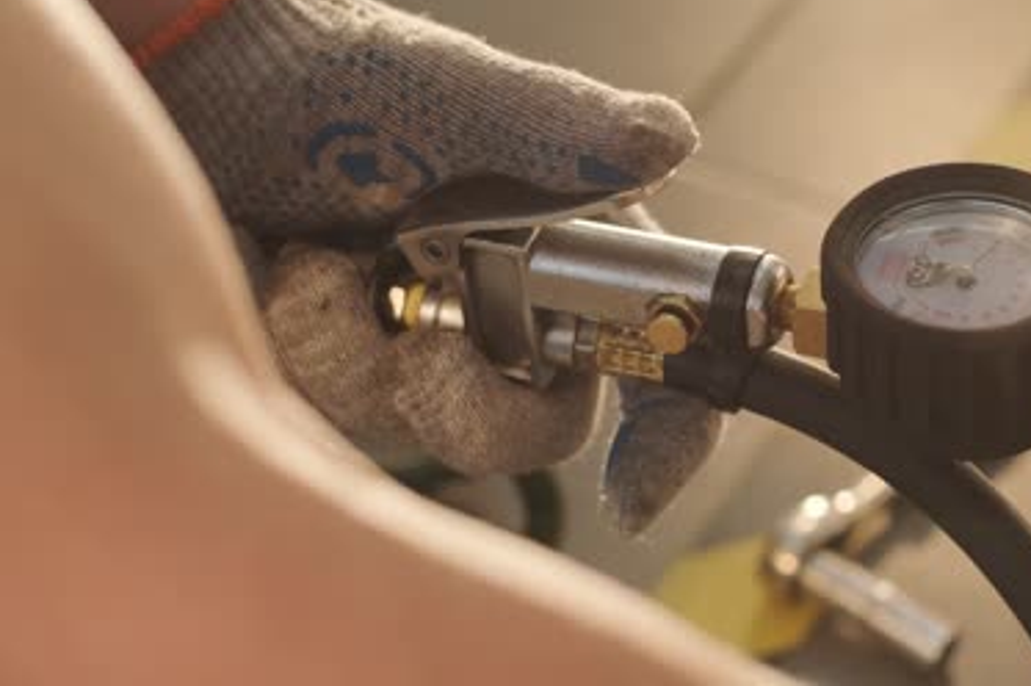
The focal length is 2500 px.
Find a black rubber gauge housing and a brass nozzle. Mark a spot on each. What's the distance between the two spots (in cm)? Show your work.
Black rubber gauge housing: pixel (988, 349), depth: about 58.5 cm
Brass nozzle: pixel (808, 316), depth: about 63.7 cm
Offset in the image plane: about 3.9 cm
Depth offset = 63.7 - 58.5 = 5.2 cm
Distance = sqrt(offset in the image plane^2 + depth offset^2) = sqrt(3.9^2 + 5.2^2) = 6.5 cm
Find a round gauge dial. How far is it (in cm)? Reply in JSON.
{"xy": [966, 264], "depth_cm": 62.3}
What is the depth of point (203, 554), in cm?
45.9
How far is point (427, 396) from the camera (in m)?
0.704
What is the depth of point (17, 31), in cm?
48.3
